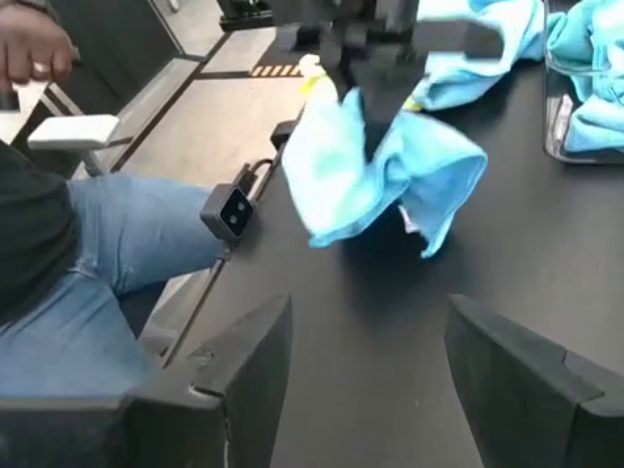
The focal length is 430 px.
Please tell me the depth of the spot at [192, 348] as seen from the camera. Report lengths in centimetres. 40.2 cm.
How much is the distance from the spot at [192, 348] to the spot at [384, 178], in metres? 0.238 m.
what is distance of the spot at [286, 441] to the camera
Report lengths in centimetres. 32.4 cm.
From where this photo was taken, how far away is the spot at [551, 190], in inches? 14.8 in.
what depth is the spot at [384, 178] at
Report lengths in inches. 12.6 in.
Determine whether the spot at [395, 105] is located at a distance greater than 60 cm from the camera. No.
